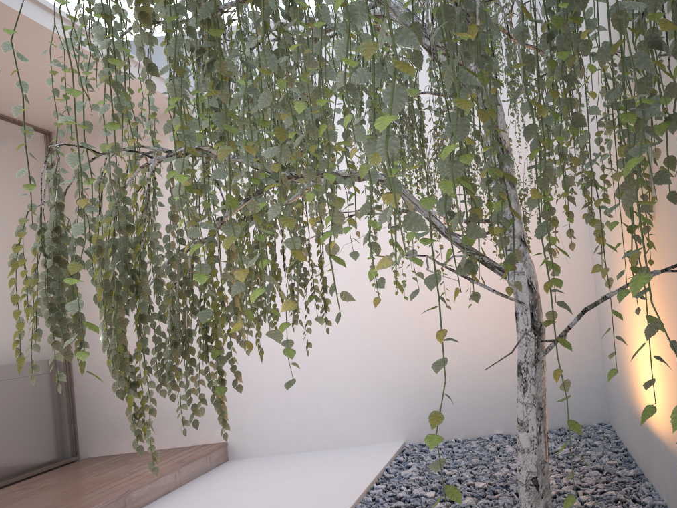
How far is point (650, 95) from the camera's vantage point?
0.95 metres

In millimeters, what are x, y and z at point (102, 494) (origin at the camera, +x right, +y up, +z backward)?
(-1221, -1320, -3442)

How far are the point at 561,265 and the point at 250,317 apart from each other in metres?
3.12

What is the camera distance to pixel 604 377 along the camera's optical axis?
360 centimetres

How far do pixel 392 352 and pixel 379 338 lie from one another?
0.47 ft

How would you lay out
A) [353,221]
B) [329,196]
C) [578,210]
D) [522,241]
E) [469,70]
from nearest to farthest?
1. [469,70]
2. [329,196]
3. [353,221]
4. [522,241]
5. [578,210]

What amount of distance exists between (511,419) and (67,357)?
10.1ft

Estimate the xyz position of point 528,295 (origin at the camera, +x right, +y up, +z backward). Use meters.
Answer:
(0.54, -0.12, -1.56)

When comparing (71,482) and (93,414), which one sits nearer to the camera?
(71,482)

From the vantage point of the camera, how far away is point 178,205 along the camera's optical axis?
1.29 metres

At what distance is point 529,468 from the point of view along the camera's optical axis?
4.95ft

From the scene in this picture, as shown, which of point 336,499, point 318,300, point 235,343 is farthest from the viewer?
point 235,343

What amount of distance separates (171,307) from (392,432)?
2.87 meters

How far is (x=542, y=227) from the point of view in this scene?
2.93 feet

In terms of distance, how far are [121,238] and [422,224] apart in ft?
2.96

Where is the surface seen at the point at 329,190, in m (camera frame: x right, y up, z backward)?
(-0.06, 0.46, -4.35)

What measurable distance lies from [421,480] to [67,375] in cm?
297

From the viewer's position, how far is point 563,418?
3670 millimetres

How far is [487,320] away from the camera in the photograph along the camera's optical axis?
3.90 m

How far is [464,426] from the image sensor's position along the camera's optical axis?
3889mm

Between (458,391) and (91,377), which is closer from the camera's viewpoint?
(458,391)

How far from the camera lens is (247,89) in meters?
1.12
